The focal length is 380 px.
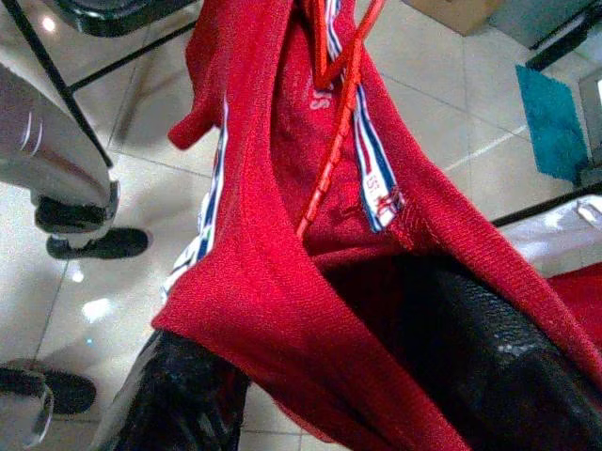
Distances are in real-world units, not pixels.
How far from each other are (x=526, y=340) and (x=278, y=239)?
0.132 feet

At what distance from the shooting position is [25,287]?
2.316 ft

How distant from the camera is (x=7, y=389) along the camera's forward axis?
0.39 metres

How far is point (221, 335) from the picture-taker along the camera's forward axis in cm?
6.3

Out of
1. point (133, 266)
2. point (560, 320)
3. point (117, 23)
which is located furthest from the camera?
point (133, 266)

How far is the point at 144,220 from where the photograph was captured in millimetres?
819

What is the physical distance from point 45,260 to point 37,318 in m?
0.11

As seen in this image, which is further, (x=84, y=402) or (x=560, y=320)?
(x=84, y=402)

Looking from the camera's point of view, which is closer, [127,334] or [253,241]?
[253,241]

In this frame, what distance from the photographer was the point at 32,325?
69.2 centimetres

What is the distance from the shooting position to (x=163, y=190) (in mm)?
856

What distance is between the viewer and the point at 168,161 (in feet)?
2.89

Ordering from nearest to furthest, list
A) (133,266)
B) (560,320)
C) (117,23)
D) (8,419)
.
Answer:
(560,320), (8,419), (117,23), (133,266)

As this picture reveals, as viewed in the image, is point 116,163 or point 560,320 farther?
point 116,163

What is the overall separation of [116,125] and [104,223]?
41.7 cm

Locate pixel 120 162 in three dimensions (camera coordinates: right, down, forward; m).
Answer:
(-0.404, -0.134, 0.838)

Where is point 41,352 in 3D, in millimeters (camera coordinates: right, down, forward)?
(-473, 236, 685)

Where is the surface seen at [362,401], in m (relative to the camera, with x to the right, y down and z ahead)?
(0.009, 0.028, 0.060)

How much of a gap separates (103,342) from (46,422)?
30.8 centimetres

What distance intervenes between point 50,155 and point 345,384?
0.42m

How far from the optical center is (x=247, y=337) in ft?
0.21

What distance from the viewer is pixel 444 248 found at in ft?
0.21
